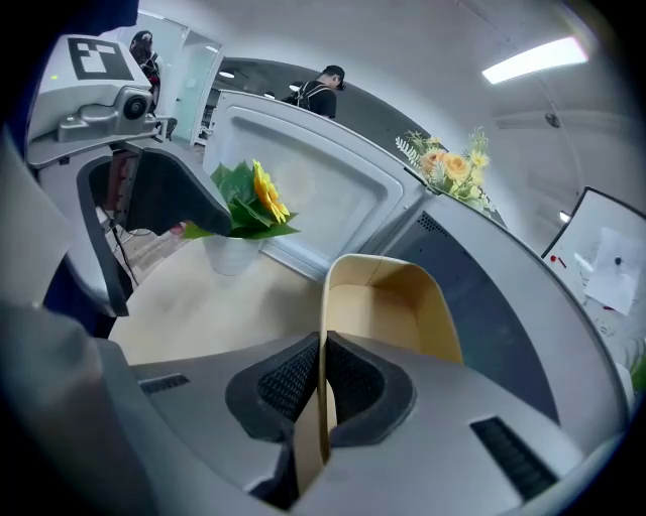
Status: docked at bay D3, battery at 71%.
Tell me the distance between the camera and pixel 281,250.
28.2 centimetres
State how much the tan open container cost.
I can't tell the container's price from the photo.
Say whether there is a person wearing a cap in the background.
Yes, a person in a dark cap is visible in the background.
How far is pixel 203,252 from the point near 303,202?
20.3 centimetres
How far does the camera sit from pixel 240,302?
21.2 centimetres
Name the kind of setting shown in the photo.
An indoor room
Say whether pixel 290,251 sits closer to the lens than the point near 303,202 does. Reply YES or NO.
NO
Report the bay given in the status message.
Bay D3
